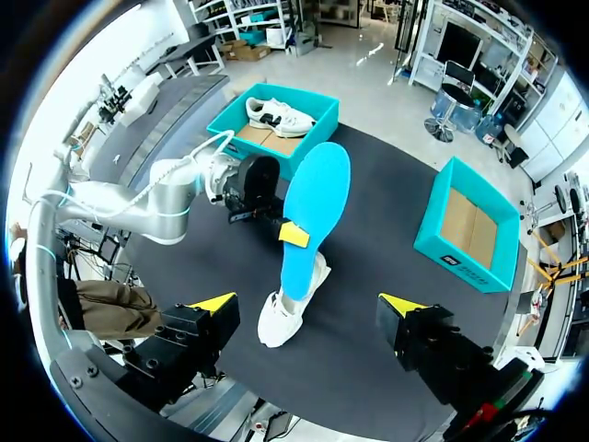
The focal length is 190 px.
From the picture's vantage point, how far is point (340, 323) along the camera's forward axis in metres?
0.482

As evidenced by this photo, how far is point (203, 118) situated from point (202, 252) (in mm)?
969

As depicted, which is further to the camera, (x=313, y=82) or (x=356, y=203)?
(x=313, y=82)

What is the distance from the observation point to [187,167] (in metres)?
0.303

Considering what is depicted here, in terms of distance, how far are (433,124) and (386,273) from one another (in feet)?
6.518

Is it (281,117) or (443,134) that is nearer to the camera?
(281,117)

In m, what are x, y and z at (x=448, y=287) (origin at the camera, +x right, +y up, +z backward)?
(0.444, -0.195, -0.476)

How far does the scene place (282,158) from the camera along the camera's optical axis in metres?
0.492

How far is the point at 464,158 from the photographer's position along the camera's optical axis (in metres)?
1.502

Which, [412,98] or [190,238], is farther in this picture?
[412,98]

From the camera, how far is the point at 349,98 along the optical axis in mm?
1787

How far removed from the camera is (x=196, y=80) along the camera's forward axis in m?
0.976

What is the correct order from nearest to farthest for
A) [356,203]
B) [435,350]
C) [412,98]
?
[435,350], [356,203], [412,98]

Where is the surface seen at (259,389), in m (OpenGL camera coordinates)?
(-0.153, -0.506, -0.430)

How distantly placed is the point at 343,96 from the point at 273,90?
1.598 metres

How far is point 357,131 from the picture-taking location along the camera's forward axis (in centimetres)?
66.2

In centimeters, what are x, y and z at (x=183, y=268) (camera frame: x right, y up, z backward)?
(-43.6, -14.5, -56.0)

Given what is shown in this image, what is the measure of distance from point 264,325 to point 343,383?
0.298 meters

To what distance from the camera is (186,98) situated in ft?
2.940

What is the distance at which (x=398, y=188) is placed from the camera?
58.2 centimetres

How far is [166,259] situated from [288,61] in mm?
3131

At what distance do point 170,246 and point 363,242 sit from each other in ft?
2.225

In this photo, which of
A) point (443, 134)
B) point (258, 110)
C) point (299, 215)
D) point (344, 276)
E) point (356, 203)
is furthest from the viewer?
point (443, 134)
